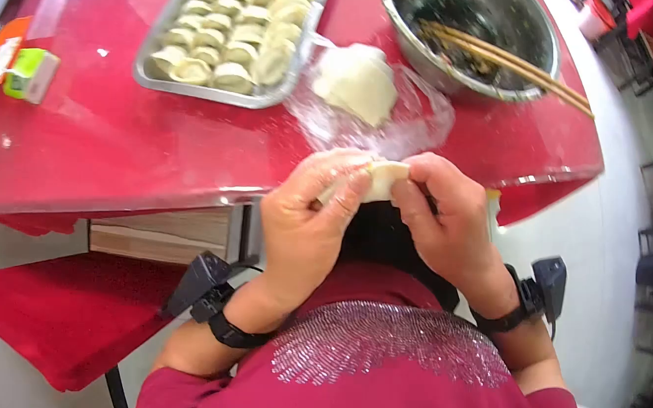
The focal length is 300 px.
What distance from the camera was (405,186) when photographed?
200 millimetres

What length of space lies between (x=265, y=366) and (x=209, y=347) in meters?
0.066

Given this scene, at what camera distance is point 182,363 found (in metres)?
0.239

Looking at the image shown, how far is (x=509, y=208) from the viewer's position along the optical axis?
67.9 cm

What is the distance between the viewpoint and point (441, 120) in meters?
0.305

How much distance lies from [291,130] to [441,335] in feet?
0.822

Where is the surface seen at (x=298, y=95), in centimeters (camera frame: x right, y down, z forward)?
(-2.8, -11.4, 30.4)

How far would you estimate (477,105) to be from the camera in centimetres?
35.0

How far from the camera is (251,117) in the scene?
314 mm

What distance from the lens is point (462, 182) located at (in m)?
0.184

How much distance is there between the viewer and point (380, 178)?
20.0 cm

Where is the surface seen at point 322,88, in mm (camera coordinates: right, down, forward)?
(-3, -123, 309)

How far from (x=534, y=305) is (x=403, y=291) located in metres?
0.176

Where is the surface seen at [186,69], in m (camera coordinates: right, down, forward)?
(-0.160, -0.157, 0.301)

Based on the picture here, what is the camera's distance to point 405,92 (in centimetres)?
31.9

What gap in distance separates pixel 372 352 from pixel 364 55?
288 mm
